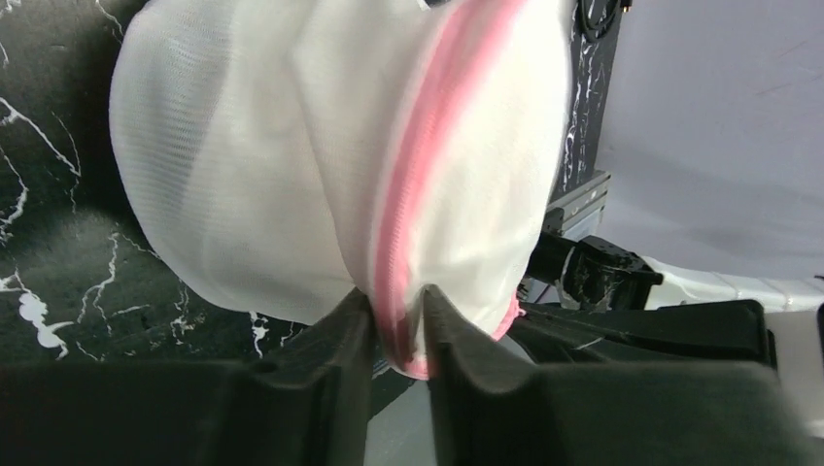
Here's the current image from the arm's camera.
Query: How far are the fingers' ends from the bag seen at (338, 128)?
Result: Looks like 6.2 centimeters.
